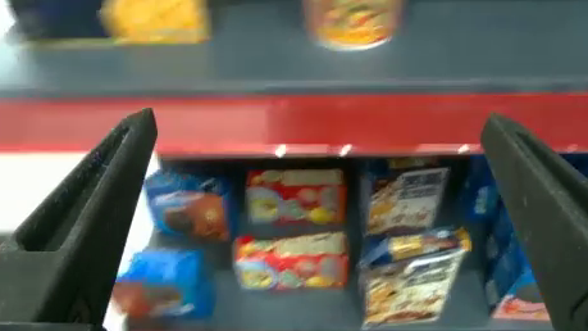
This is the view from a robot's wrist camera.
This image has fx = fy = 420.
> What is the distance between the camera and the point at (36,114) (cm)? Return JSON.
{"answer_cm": 29}
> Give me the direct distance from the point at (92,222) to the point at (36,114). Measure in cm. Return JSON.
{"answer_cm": 25}
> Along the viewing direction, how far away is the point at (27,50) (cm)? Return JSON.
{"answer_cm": 32}
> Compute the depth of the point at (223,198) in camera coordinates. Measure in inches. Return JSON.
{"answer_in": 24}
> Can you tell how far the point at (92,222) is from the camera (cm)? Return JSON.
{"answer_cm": 9}
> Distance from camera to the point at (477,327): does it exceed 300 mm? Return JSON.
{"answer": true}
